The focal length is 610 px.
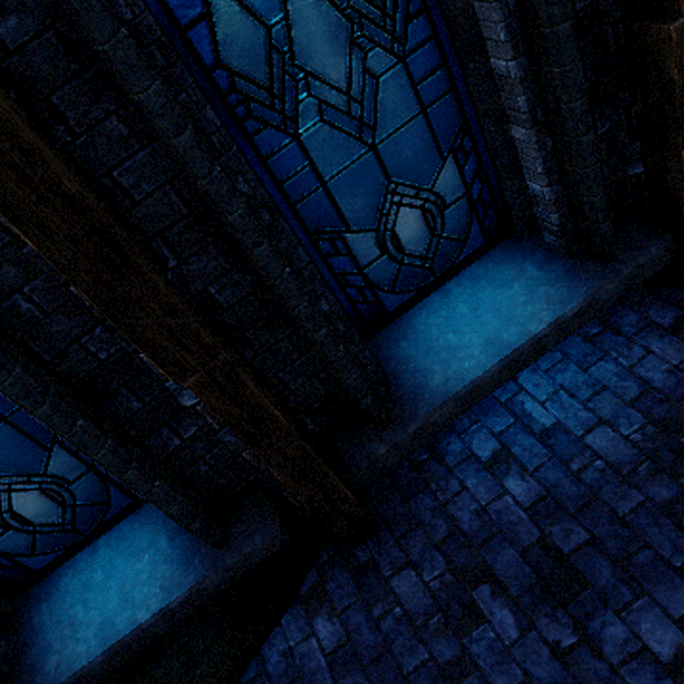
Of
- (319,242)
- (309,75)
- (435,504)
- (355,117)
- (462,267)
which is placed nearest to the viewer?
(309,75)

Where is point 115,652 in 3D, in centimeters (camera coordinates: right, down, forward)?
(-140, 192, 366)

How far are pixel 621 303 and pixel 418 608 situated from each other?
2536 millimetres

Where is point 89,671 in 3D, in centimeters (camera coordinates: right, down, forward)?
(-156, 204, 365)

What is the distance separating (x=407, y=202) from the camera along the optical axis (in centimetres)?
385

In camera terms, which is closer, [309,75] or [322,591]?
[309,75]

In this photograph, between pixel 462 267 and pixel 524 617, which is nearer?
pixel 524 617

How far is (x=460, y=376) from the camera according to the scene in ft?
12.5

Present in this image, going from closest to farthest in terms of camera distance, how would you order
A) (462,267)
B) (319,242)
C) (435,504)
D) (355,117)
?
(355,117), (319,242), (435,504), (462,267)

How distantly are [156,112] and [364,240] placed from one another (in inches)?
67.9

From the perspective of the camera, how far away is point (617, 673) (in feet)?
9.63

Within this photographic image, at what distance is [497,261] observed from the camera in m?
4.24

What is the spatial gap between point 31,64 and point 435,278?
2.69m

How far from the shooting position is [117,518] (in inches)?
164

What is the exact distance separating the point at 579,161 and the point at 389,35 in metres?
1.22

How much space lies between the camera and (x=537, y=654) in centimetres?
314

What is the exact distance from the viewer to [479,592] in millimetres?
3484

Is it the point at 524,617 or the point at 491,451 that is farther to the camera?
the point at 491,451

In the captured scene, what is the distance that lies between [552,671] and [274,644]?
1709 millimetres

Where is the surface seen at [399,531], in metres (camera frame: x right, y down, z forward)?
(0.37, 1.25, 3.98)

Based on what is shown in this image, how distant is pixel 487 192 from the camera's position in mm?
4066

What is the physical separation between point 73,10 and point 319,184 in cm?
163

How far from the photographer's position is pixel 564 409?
13.3 ft
